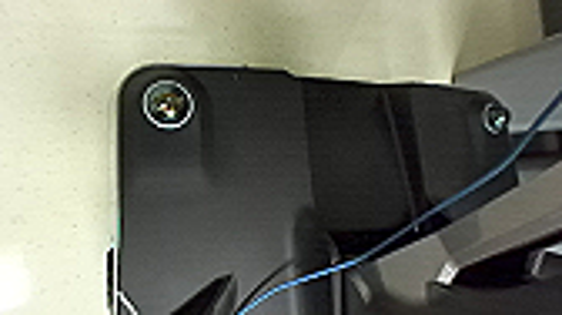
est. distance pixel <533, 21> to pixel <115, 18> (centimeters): 136
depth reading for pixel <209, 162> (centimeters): 35
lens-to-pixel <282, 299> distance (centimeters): 34
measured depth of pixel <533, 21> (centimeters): 110
